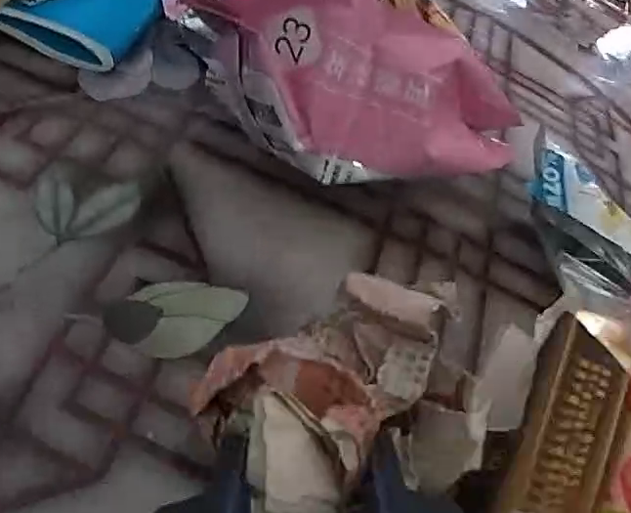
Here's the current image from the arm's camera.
<question>Compute the depth of point 552,21 in camera coordinates.
[A] 338.0 centimeters
[B] 86.5 centimeters
[C] 43.8 centimeters
[D] 171.0 centimeters</question>
<answer>C</answer>
<question>Could you work out the distance between point 540,313 and point 552,21?
[A] 32.2 centimeters
[B] 15.3 centimeters</question>
<answer>A</answer>
<question>Find the depth of point 210,306.
[A] 2.4 centimeters
[B] 17.9 centimeters
[C] 4.7 centimeters
[D] 9.2 centimeters</question>
<answer>B</answer>
